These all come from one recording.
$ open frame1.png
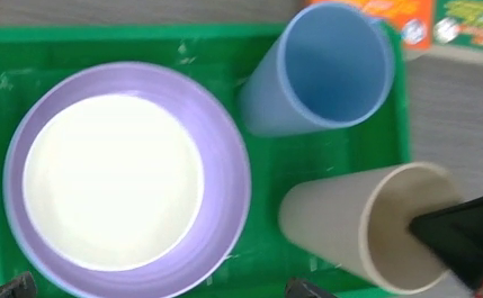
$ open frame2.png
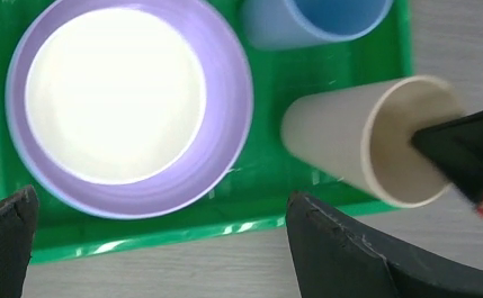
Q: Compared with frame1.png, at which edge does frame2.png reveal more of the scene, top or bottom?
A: bottom
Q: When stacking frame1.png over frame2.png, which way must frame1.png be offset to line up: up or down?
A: up
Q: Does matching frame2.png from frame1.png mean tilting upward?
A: no
